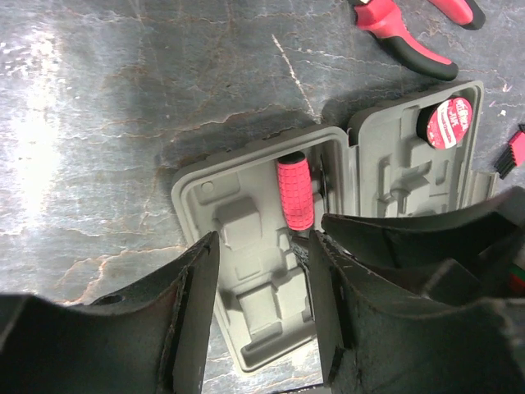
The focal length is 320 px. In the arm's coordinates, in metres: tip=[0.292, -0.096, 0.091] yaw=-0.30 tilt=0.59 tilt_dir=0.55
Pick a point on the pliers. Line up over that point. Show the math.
Pliers: at (380, 18)
Spot straight below the gripper: (216, 182)
Gap right in the image ~ 0.103 m
Gap up in the image ~ 0.099 m
Image right, in the arm's axes = (cos(yaw), sin(yaw)) = (cos(-0.30), sin(-0.30)) = (0.955, -0.296)
Image up, in the arm's axes = (-sin(yaw), cos(yaw)) = (0.296, 0.955)
Move = gap right * image right + gap up * image up = 0.103 * (0.955, -0.296) + 0.099 * (0.296, 0.955) = (0.128, 0.064) m
New position = tip + move = (0.292, -0.096) + (0.128, 0.064) = (0.420, -0.032) m
Length of the move = sqrt(0.128**2 + 0.064**2) = 0.143 m
Lined up to begin with (within 0.02 m)? 0.143 >= 0.02, so no
